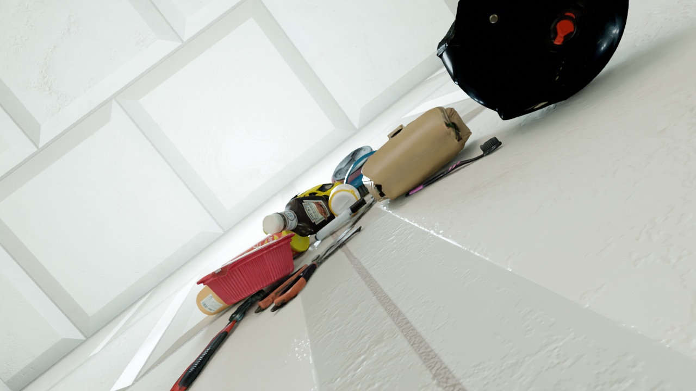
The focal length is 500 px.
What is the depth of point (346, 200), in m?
0.989
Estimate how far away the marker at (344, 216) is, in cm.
96.6
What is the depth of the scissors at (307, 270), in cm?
82.1
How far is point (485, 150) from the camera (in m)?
0.772
